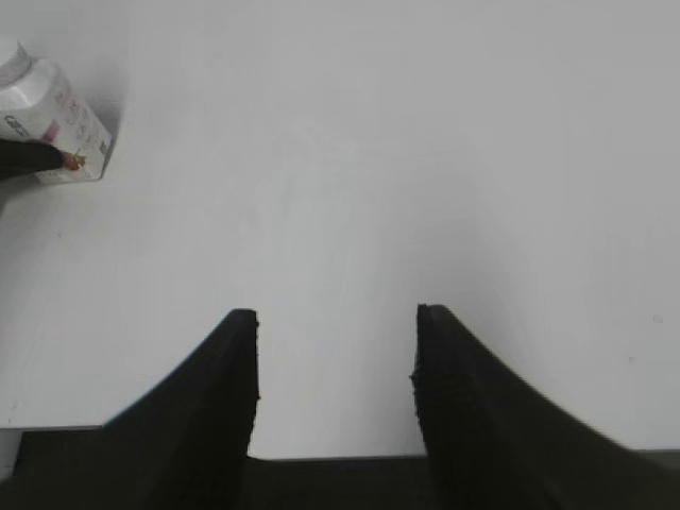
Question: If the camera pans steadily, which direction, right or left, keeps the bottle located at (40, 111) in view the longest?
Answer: Left.

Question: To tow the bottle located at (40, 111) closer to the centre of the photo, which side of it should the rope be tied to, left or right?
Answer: Right.

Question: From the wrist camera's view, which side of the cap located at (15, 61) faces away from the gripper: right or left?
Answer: Left.

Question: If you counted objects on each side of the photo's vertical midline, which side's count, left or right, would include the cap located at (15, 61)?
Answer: Left.

